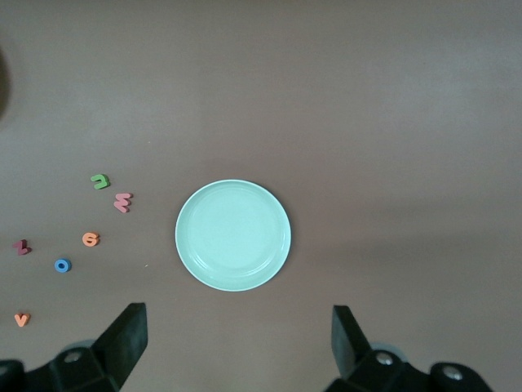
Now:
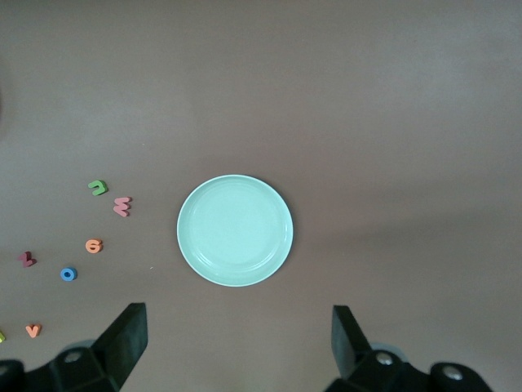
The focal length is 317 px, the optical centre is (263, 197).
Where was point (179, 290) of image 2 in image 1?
[172, 290]
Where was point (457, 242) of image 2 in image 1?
[452, 264]
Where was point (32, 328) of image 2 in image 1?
[20, 317]
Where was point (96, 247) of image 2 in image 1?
[93, 241]
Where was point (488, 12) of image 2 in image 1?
[498, 42]
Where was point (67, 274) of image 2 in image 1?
[61, 266]
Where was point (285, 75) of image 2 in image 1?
[295, 86]
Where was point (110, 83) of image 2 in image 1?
[121, 79]
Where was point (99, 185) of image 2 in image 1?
[101, 179]
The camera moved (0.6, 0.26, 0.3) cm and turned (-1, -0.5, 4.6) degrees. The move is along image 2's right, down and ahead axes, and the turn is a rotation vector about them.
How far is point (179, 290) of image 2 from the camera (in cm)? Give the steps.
Same point in image 1: (172, 290)
Lens distortion: small
Without the rotation = (172, 290) rotated by (1, 0.5, -4.6) degrees = (183, 291)
Parallax in x = 183 - 179 = 4 px, too small to triangulate
Depth by eye ≈ 58.5 cm
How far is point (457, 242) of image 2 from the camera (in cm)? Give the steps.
Same point in image 1: (452, 264)
Lens distortion: small
Without the rotation = (452, 264) rotated by (1, 0.5, -4.6) degrees = (460, 243)
Parallax in x = 460 - 457 = 3 px, too small to triangulate
Depth by eye ≈ 56.4 cm
